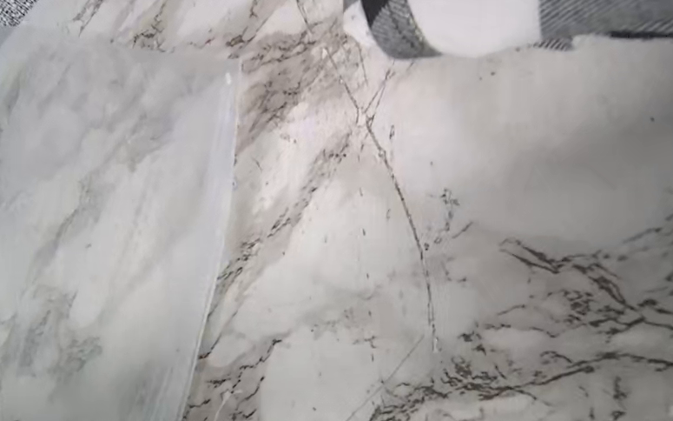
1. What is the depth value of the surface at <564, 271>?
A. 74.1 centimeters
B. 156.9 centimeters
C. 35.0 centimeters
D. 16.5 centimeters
D
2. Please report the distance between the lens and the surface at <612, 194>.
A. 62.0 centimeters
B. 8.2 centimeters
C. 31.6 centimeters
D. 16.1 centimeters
D
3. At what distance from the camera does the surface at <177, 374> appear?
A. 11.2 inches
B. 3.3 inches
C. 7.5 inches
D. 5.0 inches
A
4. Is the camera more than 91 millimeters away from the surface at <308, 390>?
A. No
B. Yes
B
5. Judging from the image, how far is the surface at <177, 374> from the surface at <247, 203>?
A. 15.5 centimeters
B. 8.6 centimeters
B
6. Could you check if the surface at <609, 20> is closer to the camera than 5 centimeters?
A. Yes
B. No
B
